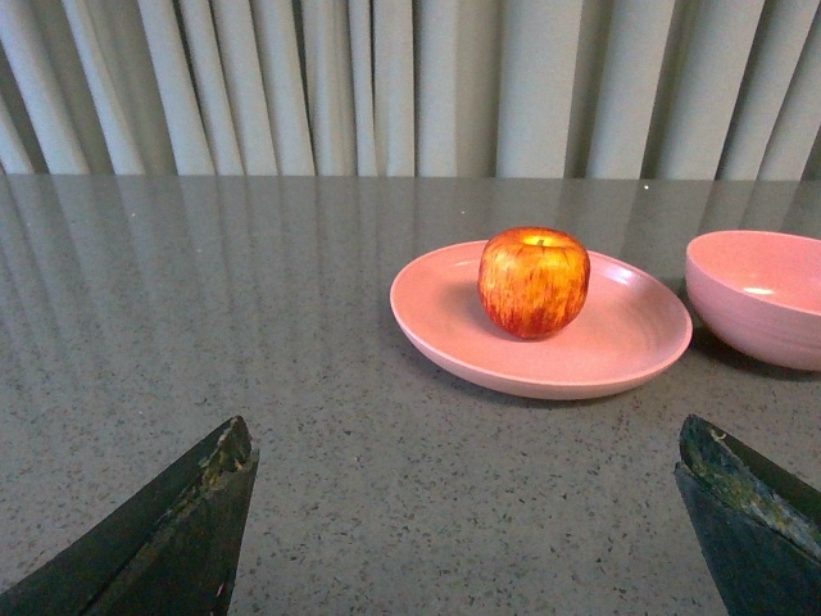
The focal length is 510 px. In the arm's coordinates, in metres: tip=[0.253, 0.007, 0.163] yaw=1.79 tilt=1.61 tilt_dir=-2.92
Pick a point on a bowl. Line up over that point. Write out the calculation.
Bowl: pixel (762, 326)
Where the gripper would land: below the picture
Offset right in the picture ≈ 0.192 m
Offset up in the picture ≈ 0.170 m
Picture right, in the arm's axes = (cos(yaw), sin(yaw)) = (cos(1.79), sin(1.79)) = (-0.217, 0.976)
Picture up, in the arm's axes = (-sin(yaw), cos(yaw)) = (-0.976, -0.217)
Move = offset right * picture right + offset up * picture up = 0.192 * (-0.217, 0.976) + 0.170 * (-0.976, -0.217) = (-0.208, 0.151) m
Goal = tip + move = (0.253, 0.007) + (-0.208, 0.151) = (0.045, 0.158) m
Length of the move = sqrt((-0.208)^2 + 0.151^2) = 0.257 m
Lined up before the move (within 0.02 m)? 0.257 >= 0.02, so no
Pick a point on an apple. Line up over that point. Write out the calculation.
Apple: pixel (534, 268)
Where the gripper would land: below the picture
Offset right in the picture ≈ 0.065 m
Offset up in the picture ≈ 0.200 m
Picture right, in the arm's axes = (cos(yaw), sin(yaw)) = (cos(1.79), sin(1.79)) = (-0.217, 0.976)
Picture up, in the arm's axes = (-sin(yaw), cos(yaw)) = (-0.976, -0.217)
Move = offset right * picture right + offset up * picture up = 0.065 * (-0.217, 0.976) + 0.200 * (-0.976, -0.217) = (-0.209, 0.020) m
Goal = tip + move = (0.253, 0.007) + (-0.209, 0.020) = (0.044, 0.027) m
Length of the move = sqrt((-0.209)^2 + 0.020^2) = 0.210 m
Lined up before the move (within 0.02 m)? 0.210 >= 0.02, so no
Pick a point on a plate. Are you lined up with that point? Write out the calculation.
Plate: pixel (631, 330)
Where the gripper would land: below the picture
Offset right in the picture ≈ 0.144 m
Offset up in the picture ≈ 0.223 m
Picture right, in the arm's axes = (cos(yaw), sin(yaw)) = (cos(1.79), sin(1.79)) = (-0.217, 0.976)
Picture up, in the arm's axes = (-sin(yaw), cos(yaw)) = (-0.976, -0.217)
Move = offset right * picture right + offset up * picture up = 0.144 * (-0.217, 0.976) + 0.223 * (-0.976, -0.217) = (-0.249, 0.092) m
Goal = tip + move = (0.253, 0.007) + (-0.249, 0.092) = (0.004, 0.099) m
Length of the move = sqrt((-0.249)^2 + 0.092^2) = 0.265 m
Lined up (within 0.02 m)? 0.265 >= 0.02, so no
